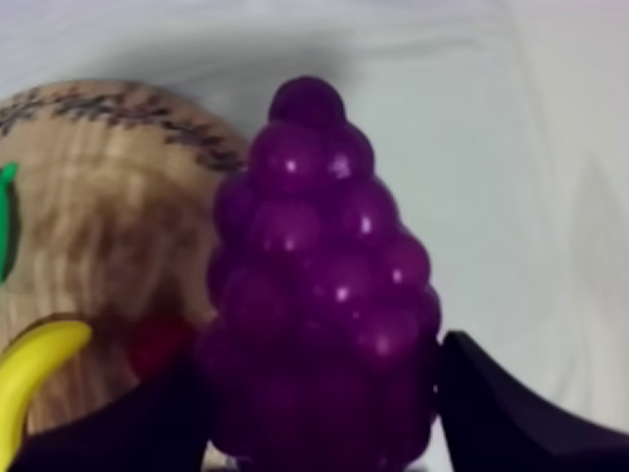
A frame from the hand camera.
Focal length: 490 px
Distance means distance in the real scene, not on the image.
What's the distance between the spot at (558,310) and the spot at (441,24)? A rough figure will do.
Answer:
approximately 0.27 meters
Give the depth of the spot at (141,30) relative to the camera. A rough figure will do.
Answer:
approximately 0.29 meters
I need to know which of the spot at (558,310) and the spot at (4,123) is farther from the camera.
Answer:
the spot at (558,310)
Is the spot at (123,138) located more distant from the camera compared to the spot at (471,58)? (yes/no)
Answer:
no
